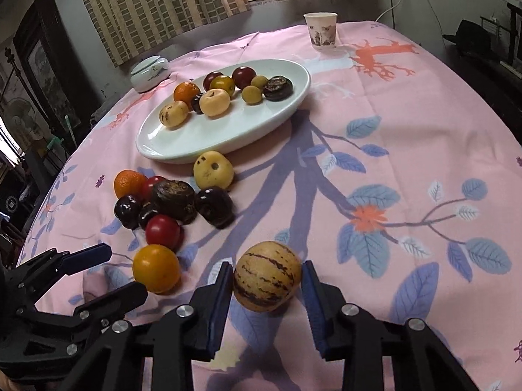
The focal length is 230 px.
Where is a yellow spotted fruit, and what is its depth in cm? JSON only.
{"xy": [268, 273], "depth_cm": 9.7}
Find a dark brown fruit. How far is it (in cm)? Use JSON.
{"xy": [174, 196], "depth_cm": 18.4}
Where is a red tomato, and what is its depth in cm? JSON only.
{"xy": [163, 231], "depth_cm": 17.3}
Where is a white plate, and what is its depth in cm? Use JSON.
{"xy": [198, 135], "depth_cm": 27.6}
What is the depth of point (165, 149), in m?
0.277
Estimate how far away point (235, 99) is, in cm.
31.0
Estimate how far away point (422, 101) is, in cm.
20.9
